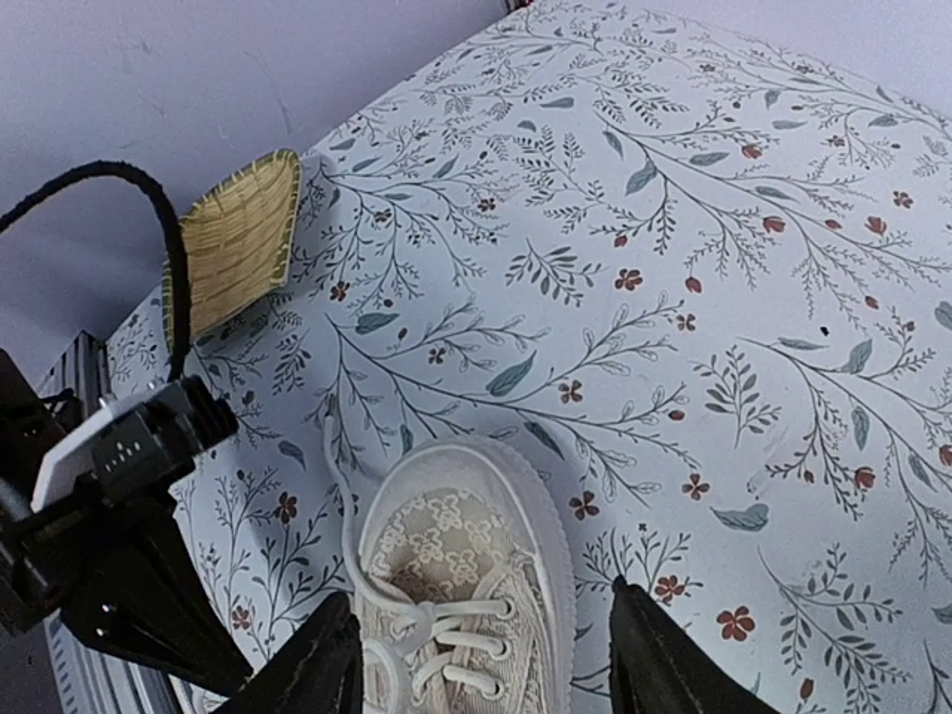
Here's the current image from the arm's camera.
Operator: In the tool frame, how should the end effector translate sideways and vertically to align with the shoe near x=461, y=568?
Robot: Left by 0.8 centimetres; down by 8.2 centimetres.
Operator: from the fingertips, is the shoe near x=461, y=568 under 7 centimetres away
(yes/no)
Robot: No.
